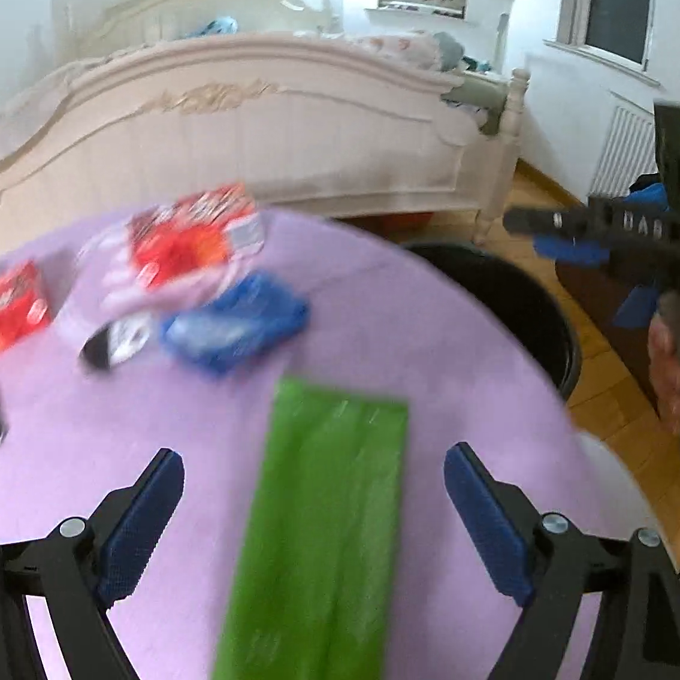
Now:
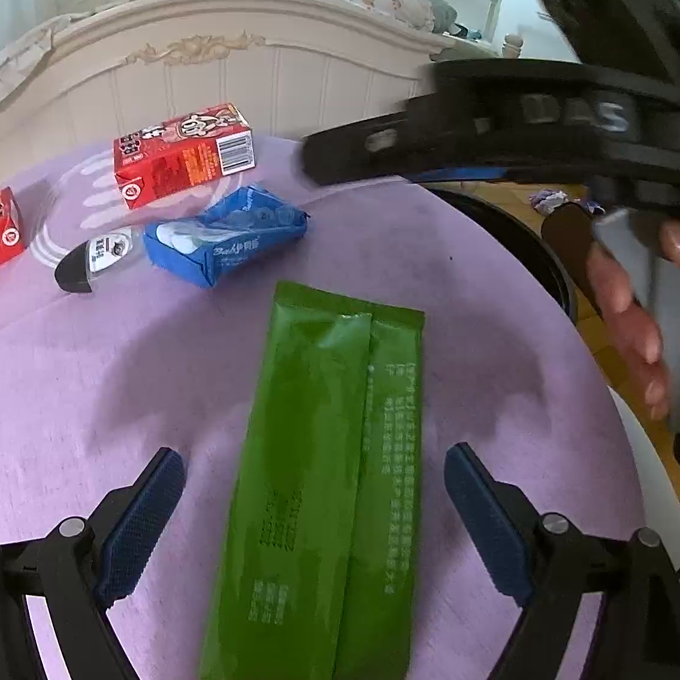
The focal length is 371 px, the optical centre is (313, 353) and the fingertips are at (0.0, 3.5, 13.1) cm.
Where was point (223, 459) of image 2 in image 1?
[229, 537]
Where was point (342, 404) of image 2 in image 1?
[332, 489]
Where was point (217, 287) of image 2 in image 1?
[227, 375]
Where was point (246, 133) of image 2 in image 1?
[254, 215]
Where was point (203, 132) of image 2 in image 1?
[212, 217]
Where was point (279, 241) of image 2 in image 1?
[281, 335]
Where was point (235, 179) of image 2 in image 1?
[243, 264]
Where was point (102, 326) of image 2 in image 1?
[126, 410]
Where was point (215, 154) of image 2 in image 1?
[224, 241]
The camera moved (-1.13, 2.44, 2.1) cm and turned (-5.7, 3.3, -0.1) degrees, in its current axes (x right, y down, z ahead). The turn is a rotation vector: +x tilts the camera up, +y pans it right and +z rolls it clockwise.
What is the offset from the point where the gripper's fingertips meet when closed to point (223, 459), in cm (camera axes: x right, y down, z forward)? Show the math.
In image 1: (229, 537)
Lens distortion: too large to triangulate
Depth by eye ≈ 12.0 cm
Right of the camera ≈ -3.1 cm
Down from the camera ≈ 3.6 cm
Offset = (right, down, depth) - fingertips = (-3.1, 3.6, 12.0) - (0.0, 3.5, 13.1) = (-3.1, 0.1, -1.1) cm
Between the fingers? maybe
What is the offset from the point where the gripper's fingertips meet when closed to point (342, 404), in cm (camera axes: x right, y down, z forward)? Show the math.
In image 1: (332, 489)
Lens distortion: too large to triangulate
Depth by eye ≈ 13.0 cm
Right of the camera = (x - centre x) · depth / focal length = (342 - 313) · 13.0 / 371 = 1.0 cm
Down from the camera = (y - centre y) · depth / focal length = (404 - 353) · 13.0 / 371 = 1.8 cm
Offset = (right, down, depth) - fingertips = (1.0, 1.8, 13.0) - (0.0, 3.5, 13.1) = (1.0, -1.7, -0.1) cm
Between the fingers? maybe
